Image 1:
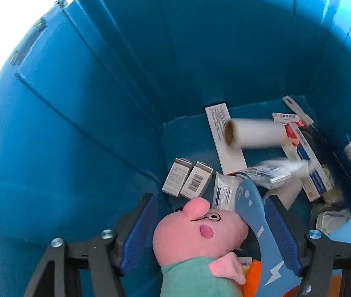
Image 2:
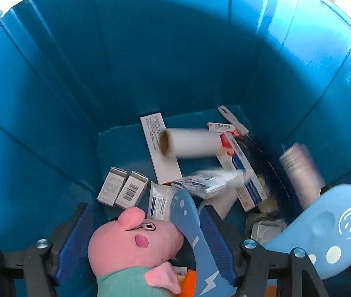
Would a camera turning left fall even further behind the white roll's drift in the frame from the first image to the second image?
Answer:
no
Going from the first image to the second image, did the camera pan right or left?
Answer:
right
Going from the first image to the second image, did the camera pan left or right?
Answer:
right
